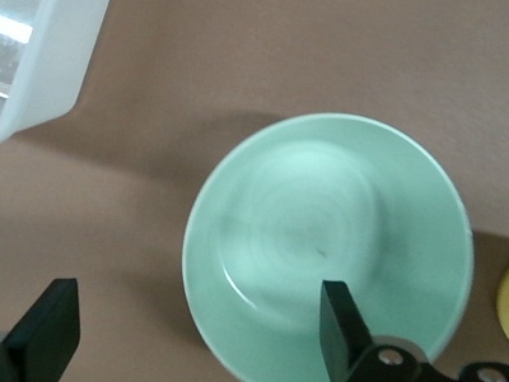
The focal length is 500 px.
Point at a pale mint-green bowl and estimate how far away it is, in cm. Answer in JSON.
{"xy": [325, 195], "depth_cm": 24.4}
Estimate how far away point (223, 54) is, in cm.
24.0
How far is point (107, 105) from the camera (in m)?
0.236
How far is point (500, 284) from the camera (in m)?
0.253
